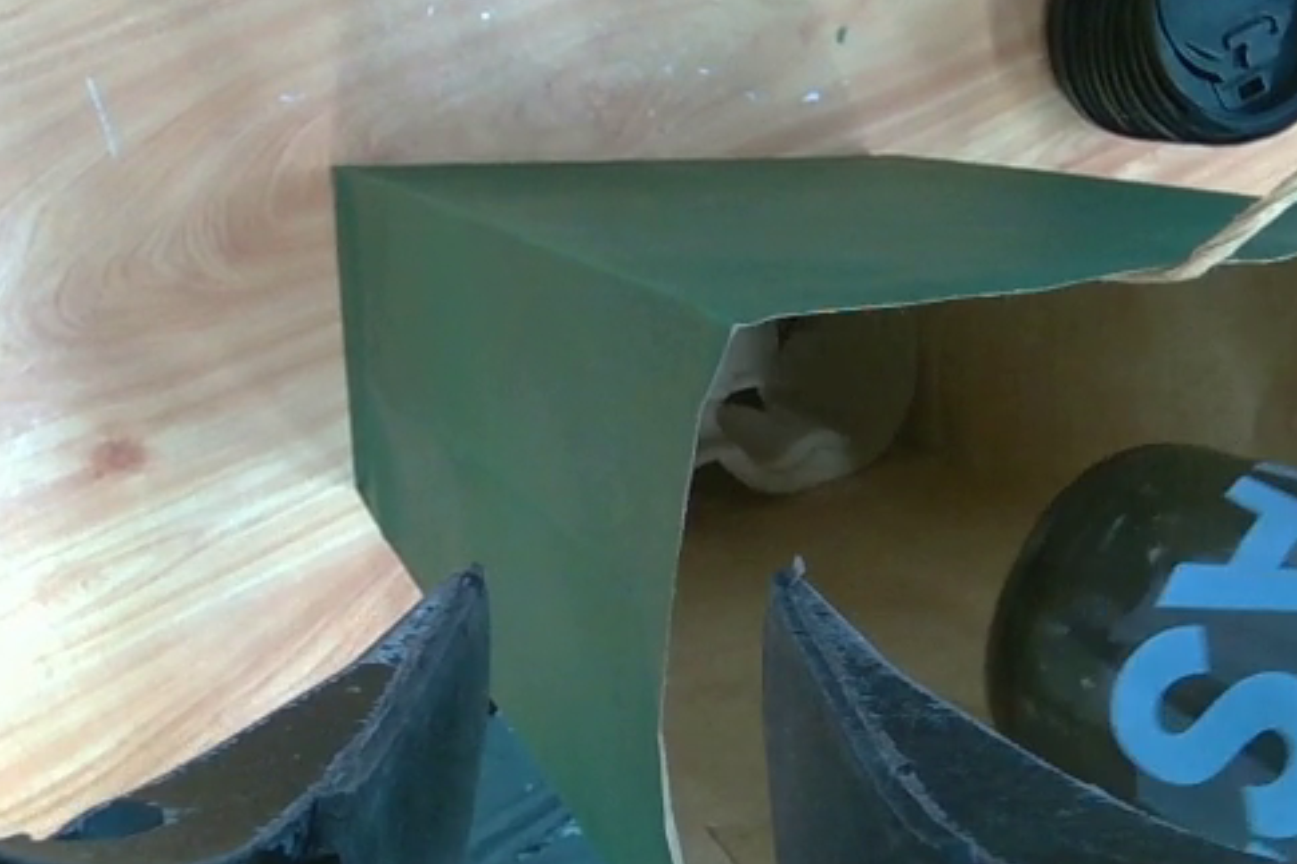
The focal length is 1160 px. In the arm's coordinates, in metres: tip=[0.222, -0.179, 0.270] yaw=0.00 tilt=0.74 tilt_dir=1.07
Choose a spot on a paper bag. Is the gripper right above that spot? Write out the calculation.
Paper bag: pixel (554, 284)
Going straight down, the gripper lands at: (310, 315)
Gap right in the picture ≈ 0.008 m
Gap up in the picture ≈ 0.034 m
Picture right, in the arm's axes = (cos(yaw), sin(yaw)) = (cos(0.00), sin(0.00)) = (1.000, 0.000)
Picture up, in the arm's axes = (-sin(yaw), cos(yaw)) = (0.000, 1.000)
Move = gap right × picture right + gap up × picture up = 0.008 × (1.000, 0.000) + 0.034 × (0.000, 1.000) = (0.008, 0.034) m
New position = tip + move = (0.222, -0.179) + (0.008, 0.034) = (0.230, -0.145) m
Distance to move = √(0.008² + 0.034²) = 0.035 m
Lined up (within 0.02 m)? 0.035 ≥ 0.02, so no
